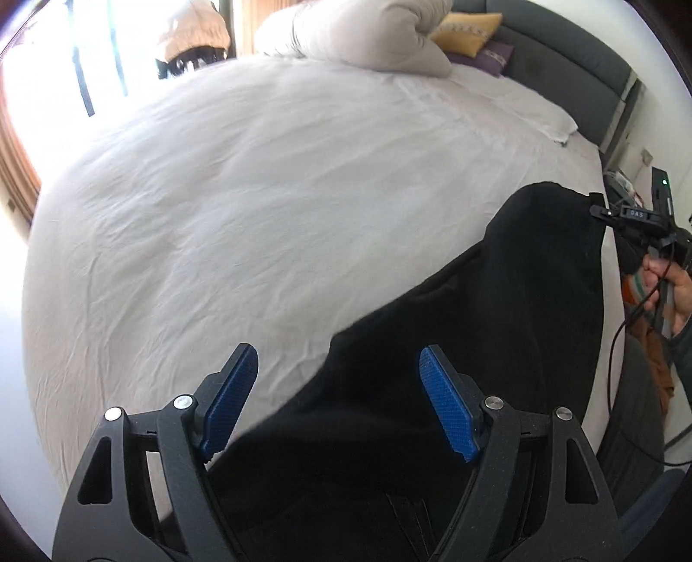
(1) Estimate the camera's range to the point at 477,74.
A) 82.7 cm
B) 38.0 cm
Solution: A
(2) What distance separates the white bed at 259,207 from the camera?
A) 20.3 cm
B) 29.3 cm
Solution: B
(3) Is the point at 440,316 nearer to the camera than the point at 340,273, or the other way round?
A) the point at 340,273
B) the point at 440,316
Solution: B
(4) Camera-to-point at 121,377 range?
A) 34.3 cm
B) 68.9 cm
C) 17.0 cm
D) 138.7 cm
Solution: C
(5) Camera-to-point at 431,325 range?
A) 20.5 cm
B) 38.1 cm
Solution: A
(6) What's the camera's distance to the point at 354,186?
A) 32.8 cm
B) 60.8 cm
Solution: A
(7) distance from the white bed at 259,207 to the point at 431,325?
A) 22.3 cm
B) 14.1 cm
Solution: A
(8) What's the z-distance of the point at 389,269 from the camera?
A) 7.2 cm
B) 13.7 cm
C) 25.8 cm
Solution: C
